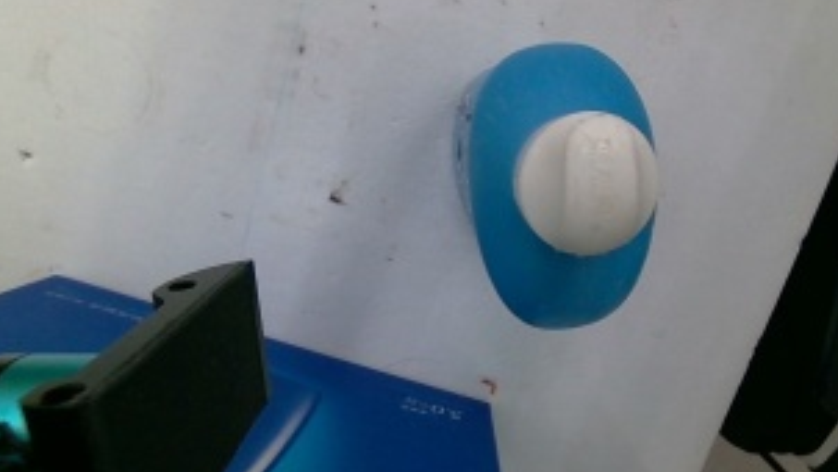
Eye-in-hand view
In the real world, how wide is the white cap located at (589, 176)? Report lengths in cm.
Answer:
~3.1 centimeters.
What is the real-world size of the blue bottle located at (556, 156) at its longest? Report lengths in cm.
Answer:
~7.9 centimeters.
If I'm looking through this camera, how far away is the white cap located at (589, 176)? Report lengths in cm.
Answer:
~12.9 centimeters.
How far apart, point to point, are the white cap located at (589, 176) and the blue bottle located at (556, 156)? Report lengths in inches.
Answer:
~0.3 inches.
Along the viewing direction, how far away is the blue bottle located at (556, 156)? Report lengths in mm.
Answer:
~131 millimeters.
